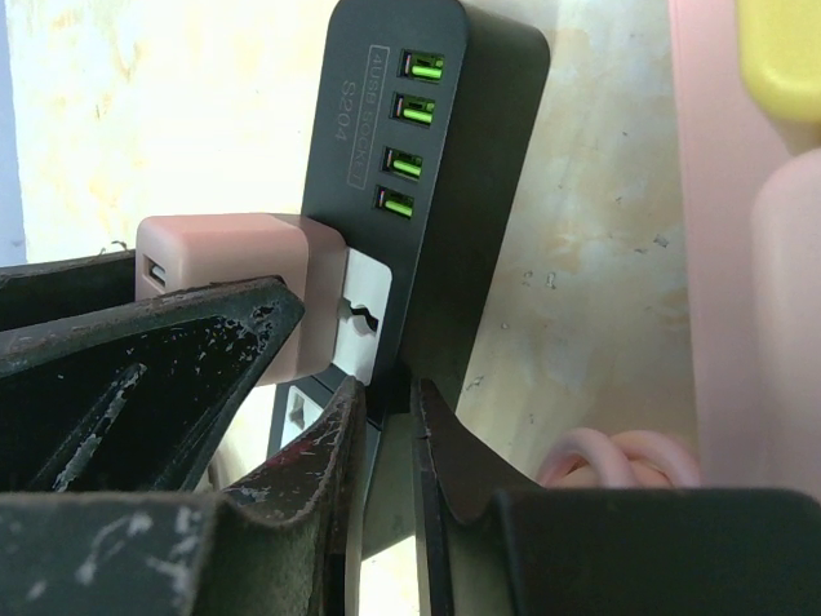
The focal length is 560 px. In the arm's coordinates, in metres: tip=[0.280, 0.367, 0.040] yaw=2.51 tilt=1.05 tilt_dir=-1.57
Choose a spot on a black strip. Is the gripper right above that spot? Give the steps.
Black strip: at (443, 151)
Where the gripper would land: (452, 374)
Error right in the image ≈ 0.024 m
Error up in the image ≈ 0.057 m
Image right, in the arm's axes = (cos(yaw), sin(yaw)) = (cos(2.51), sin(2.51)) = (-0.807, 0.590)
Image up, in the arm's axes = (-sin(yaw), cos(yaw)) = (-0.590, -0.807)
Move = error right × image right + error up × image up = 0.024 × (-0.807, 0.590) + 0.057 × (-0.590, -0.807) = (-0.053, -0.032) m
Goal = tip + move = (0.280, 0.367) + (-0.053, -0.032) = (0.227, 0.335) m
Distance to move = √((-0.053)² + (-0.032)²) = 0.062 m
Lined up (within 0.02 m)? 0.062 ≥ 0.02, so no
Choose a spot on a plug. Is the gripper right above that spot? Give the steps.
Plug: at (230, 274)
Where the gripper would land: (452, 374)
Error right in the image ≈ -0.006 m
Error up in the image ≈ 0.030 m
Image right, in the arm's axes = (cos(yaw), sin(yaw)) = (cos(2.51), sin(2.51)) = (-0.807, 0.590)
Image up, in the arm's axes = (-sin(yaw), cos(yaw)) = (-0.590, -0.807)
Move = error right × image right + error up × image up = -0.006 × (-0.807, 0.590) + 0.030 × (-0.590, -0.807) = (-0.013, -0.028) m
Goal = tip + move = (0.280, 0.367) + (-0.013, -0.028) = (0.267, 0.339) m
Distance to move = √((-0.013)² + (-0.028)²) = 0.031 m
Lined up (within 0.02 m)? 0.031 ≥ 0.02, so no
